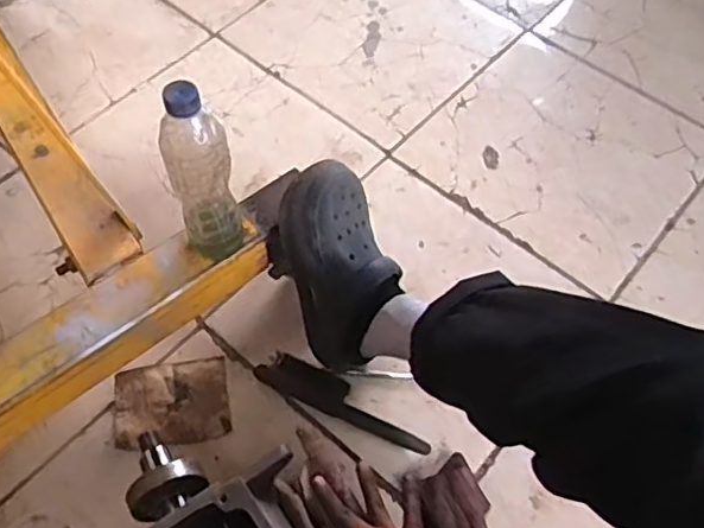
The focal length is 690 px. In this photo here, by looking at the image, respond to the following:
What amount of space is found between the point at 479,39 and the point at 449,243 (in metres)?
0.449

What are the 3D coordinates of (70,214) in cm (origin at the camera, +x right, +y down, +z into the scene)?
(-33.6, -5.9, 81.9)

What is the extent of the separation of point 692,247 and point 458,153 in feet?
1.229

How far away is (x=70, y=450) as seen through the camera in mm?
827

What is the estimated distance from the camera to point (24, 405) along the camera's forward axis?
702 millimetres

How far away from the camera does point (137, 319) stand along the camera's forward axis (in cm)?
74.9

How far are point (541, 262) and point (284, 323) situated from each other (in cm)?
38.0

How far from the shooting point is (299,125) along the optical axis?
1121 millimetres

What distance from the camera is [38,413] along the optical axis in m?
0.722

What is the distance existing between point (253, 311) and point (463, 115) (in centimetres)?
49.4

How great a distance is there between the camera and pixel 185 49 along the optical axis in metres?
1.195

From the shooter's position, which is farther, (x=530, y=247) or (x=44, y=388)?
(x=530, y=247)

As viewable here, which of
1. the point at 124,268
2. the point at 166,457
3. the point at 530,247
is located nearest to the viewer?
the point at 166,457

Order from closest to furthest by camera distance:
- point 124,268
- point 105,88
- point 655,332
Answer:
point 655,332
point 124,268
point 105,88

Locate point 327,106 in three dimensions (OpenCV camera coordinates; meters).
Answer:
(-0.041, -0.261, 1.143)

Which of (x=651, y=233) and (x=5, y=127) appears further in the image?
(x=651, y=233)

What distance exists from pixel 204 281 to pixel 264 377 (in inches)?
6.32

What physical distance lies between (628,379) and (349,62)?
0.847 metres

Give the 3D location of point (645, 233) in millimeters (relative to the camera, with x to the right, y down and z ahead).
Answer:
(436, -46, 1031)

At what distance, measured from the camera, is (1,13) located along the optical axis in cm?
122.6

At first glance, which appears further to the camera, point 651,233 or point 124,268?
point 651,233

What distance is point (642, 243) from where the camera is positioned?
3.351 feet

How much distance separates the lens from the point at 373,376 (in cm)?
89.9
